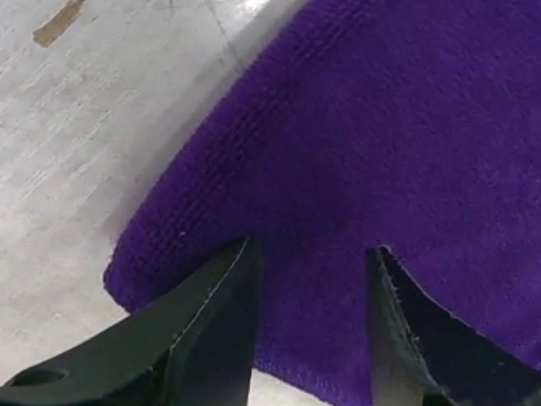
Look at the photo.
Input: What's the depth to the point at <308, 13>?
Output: ~13.7 centimeters
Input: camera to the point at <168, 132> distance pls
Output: ~14.4 centimeters
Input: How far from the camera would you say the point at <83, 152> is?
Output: ~14.2 centimeters
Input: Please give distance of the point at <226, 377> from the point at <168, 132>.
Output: ~5.9 centimeters
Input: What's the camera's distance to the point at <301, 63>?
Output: ~14.3 centimeters
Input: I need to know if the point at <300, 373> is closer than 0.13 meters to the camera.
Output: nope
